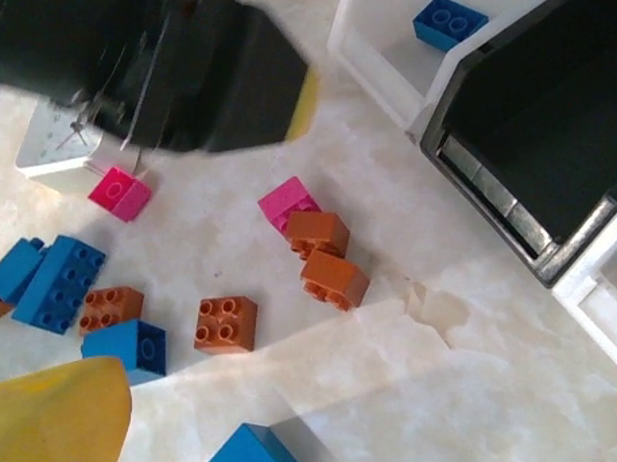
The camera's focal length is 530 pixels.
Hand placement for shoving the pink lego at pixel 290,197 toward the gripper: right or left side of it, from the camera's view?
A: left B: right
=> A
Which side edge of the image, left or right, would the black container at pixel 605,86 reach first if pushed sideways along the shortest route out?
A: left B: right
=> B
